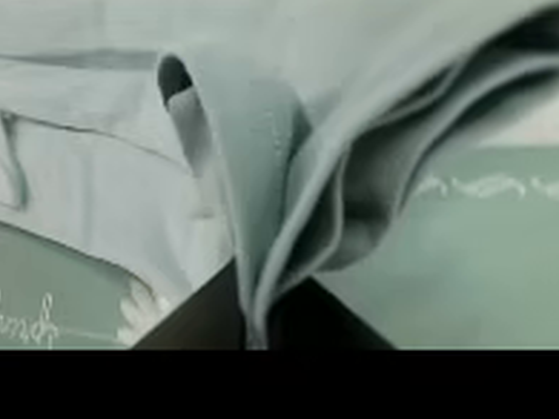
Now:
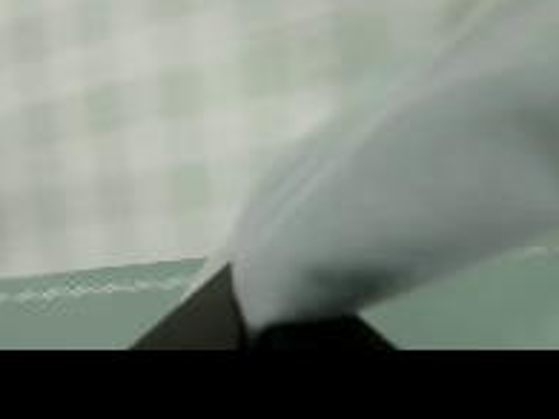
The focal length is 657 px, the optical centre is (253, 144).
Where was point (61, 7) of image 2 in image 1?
out of view
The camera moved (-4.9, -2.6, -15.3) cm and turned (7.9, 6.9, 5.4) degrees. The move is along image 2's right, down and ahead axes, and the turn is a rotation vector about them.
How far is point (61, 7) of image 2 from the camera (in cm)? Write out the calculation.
Same point in image 1: out of view, so can't triangulate
Depth by eye ≈ 60.5 cm
